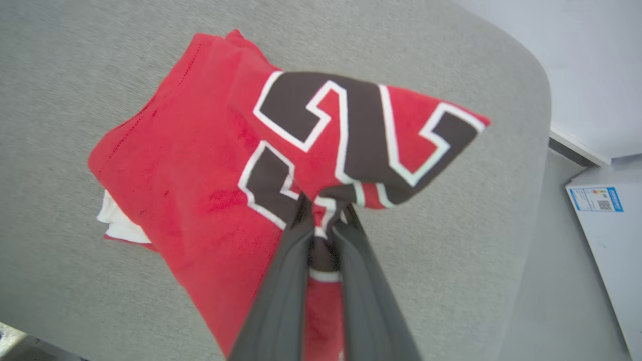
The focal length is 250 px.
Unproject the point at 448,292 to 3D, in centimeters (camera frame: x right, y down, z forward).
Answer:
(12.4, 11.1, 22.9)

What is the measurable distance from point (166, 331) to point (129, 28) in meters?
0.26

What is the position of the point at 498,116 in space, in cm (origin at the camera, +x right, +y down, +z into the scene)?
(19.8, -6.6, 26.4)

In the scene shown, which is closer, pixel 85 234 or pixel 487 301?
pixel 85 234

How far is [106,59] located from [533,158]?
43.7 centimetres

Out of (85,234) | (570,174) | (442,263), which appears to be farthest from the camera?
(570,174)

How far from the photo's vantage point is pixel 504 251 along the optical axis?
0.798 feet

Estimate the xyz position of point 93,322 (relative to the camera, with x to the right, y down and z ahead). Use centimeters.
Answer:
(-18.5, 12.0, 19.0)

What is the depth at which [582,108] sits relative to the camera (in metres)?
0.53

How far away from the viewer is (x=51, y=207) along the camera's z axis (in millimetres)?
186

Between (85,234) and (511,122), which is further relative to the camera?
(511,122)

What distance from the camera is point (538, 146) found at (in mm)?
274

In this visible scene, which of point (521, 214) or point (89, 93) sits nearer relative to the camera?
point (89, 93)

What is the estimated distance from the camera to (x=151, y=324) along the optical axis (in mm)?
193

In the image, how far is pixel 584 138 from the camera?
0.61m

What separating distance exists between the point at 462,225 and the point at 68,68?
380mm

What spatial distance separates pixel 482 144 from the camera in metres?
0.25

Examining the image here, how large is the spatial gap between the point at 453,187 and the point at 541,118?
6.32 inches

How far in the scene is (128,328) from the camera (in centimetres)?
19.2

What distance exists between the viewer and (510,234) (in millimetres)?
247

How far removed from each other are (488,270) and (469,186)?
86mm

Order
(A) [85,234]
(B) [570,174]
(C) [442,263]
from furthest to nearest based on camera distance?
(B) [570,174] → (C) [442,263] → (A) [85,234]

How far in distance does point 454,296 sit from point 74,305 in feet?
1.09
